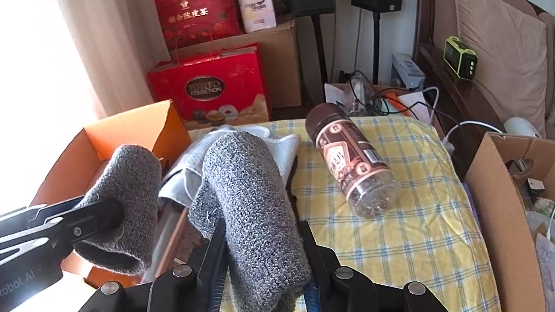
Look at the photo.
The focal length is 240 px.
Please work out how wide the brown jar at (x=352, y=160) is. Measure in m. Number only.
0.059
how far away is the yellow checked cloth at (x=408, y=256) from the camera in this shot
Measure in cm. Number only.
21.5
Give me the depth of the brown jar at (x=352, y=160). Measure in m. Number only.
0.253
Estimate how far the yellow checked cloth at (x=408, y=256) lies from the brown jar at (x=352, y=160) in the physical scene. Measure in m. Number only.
0.124
